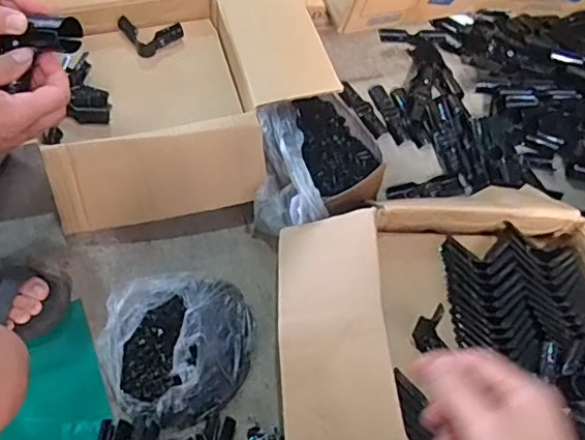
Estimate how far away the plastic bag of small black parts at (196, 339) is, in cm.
75.6
